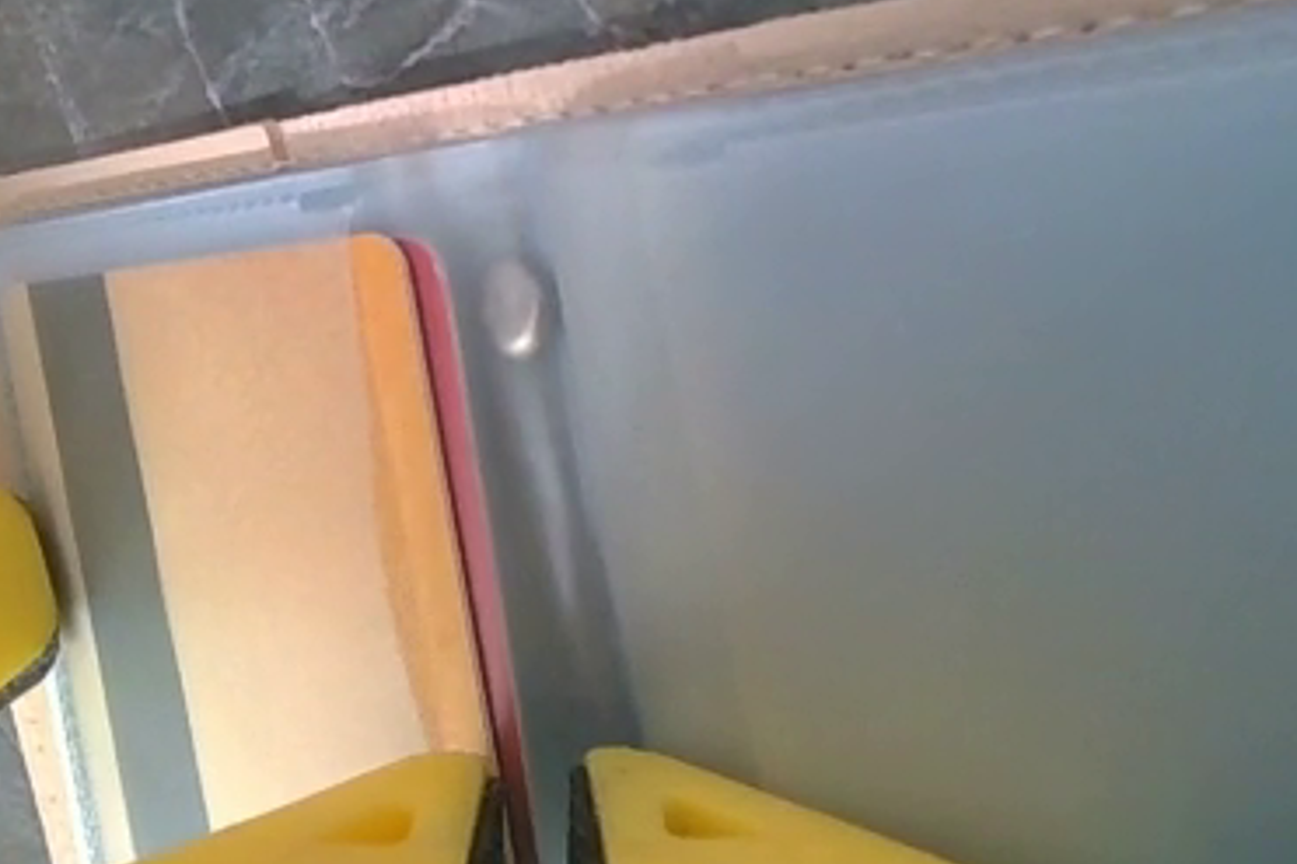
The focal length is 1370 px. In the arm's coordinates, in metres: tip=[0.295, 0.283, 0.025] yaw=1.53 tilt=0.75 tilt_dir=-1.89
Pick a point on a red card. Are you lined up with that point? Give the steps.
Red card: at (480, 557)
Where the gripper would land if it went straight down: (540, 810)
Gap right in the picture ≈ -0.005 m
Gap up in the picture ≈ 0.018 m
Picture right, in the arm's axes = (cos(yaw), sin(yaw)) = (cos(1.53), sin(1.53)) = (0.041, 0.999)
Picture up, in the arm's axes = (-sin(yaw), cos(yaw)) = (-0.999, 0.041)
Move = gap right × picture right + gap up × picture up = -0.005 × (0.041, 0.999) + 0.018 × (-0.999, 0.041) = (-0.018, -0.004) m
Target = tip + move = (0.295, 0.283) + (-0.018, -0.004) = (0.277, 0.279) m
Distance to move = √((-0.018)² + (-0.004)²) = 0.018 m
Lined up (within 0.02 m)? 0.018 < 0.02, so yes
